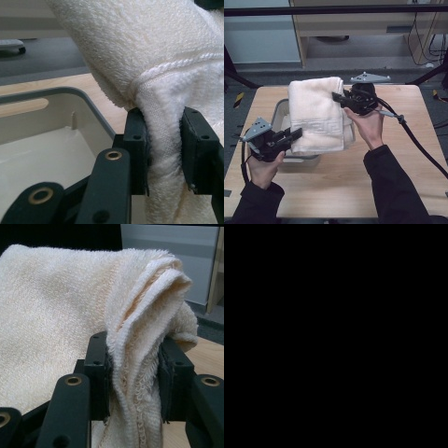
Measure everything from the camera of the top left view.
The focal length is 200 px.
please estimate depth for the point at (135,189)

3.2 inches.

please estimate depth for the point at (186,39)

4.1 inches.

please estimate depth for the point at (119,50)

3.7 inches.

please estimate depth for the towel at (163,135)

3.5 inches.

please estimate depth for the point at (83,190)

2.8 inches.

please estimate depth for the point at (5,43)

68.0 inches.

